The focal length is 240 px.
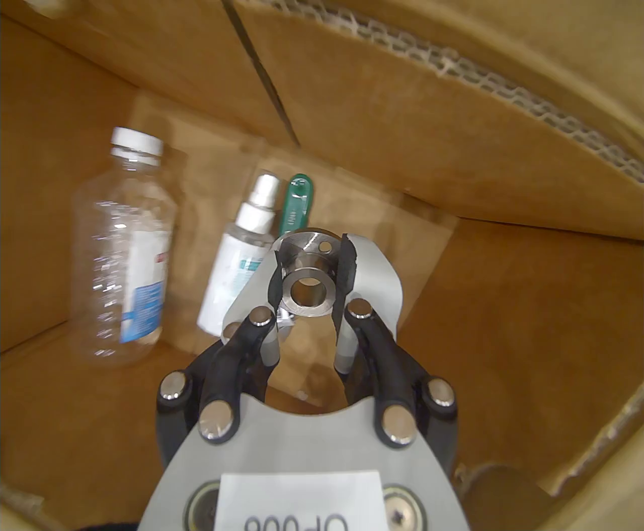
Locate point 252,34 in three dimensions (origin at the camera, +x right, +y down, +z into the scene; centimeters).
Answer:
(-1.5, -6.0, 6.1)

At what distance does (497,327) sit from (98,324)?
0.280 meters

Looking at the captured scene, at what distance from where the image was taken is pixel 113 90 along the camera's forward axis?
0.493 feet

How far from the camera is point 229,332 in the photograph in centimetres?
8.4

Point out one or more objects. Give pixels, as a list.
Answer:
- metal ring [308, 293]

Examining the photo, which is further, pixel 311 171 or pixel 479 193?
pixel 311 171

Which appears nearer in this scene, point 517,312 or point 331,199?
point 517,312

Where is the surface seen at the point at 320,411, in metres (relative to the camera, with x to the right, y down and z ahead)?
(0.011, 0.157, 0.244)

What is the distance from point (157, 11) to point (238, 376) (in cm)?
10.9

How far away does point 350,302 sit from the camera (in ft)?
0.292

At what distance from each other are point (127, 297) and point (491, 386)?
247 mm

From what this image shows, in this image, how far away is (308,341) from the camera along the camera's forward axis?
23.0 centimetres

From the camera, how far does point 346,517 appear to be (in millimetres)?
43

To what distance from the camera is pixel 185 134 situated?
7.72 inches

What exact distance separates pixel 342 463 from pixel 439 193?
0.468 ft

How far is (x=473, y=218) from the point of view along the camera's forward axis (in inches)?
6.57

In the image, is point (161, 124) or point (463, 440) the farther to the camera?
point (161, 124)

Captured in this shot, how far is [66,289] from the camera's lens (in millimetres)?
183
